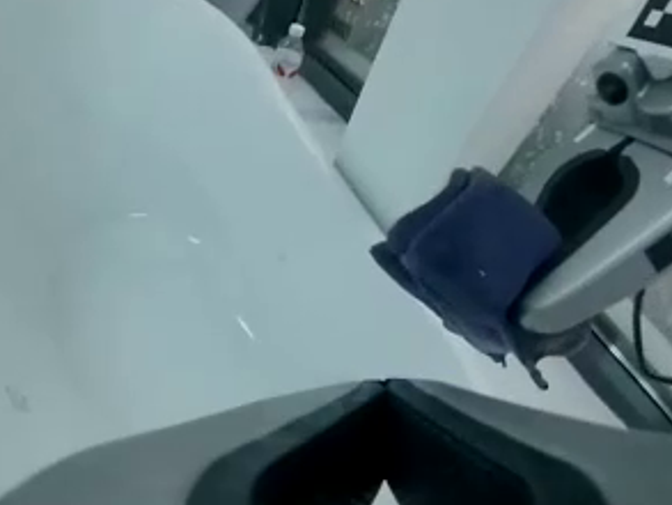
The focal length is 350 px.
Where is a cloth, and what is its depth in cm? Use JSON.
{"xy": [475, 244], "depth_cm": 14.3}
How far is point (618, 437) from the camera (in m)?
0.062
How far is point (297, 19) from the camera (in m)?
1.123
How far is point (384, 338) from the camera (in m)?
0.547
